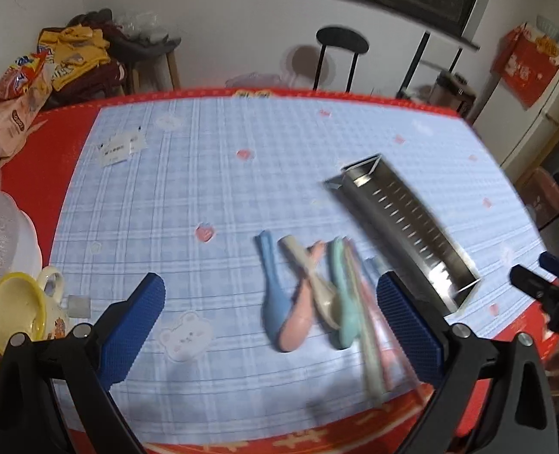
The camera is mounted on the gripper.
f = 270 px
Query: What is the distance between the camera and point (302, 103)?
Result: ~54.9 cm
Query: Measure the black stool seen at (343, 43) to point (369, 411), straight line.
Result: ~126.9 cm
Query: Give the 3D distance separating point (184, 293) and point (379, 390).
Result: ~27.2 cm
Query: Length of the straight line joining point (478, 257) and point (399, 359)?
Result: ~27.1 cm
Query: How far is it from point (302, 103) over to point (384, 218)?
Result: ~33.9 cm
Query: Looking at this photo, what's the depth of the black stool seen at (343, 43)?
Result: ~95.5 cm
